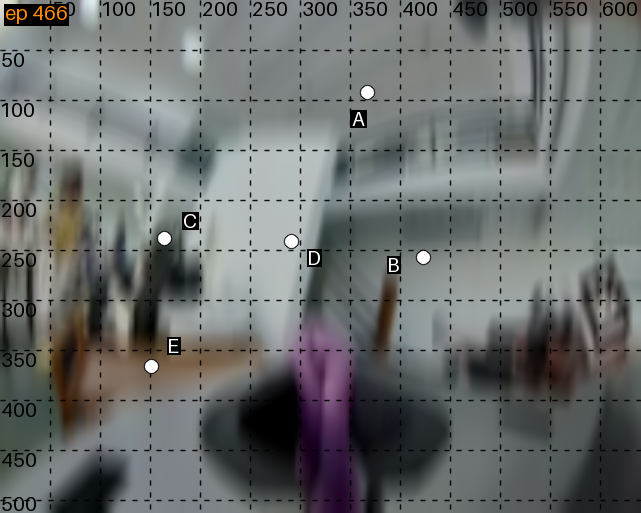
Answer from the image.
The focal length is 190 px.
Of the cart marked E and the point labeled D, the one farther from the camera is the point labeled D.
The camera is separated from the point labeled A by 3.55 m.
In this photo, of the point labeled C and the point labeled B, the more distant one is the point labeled B.
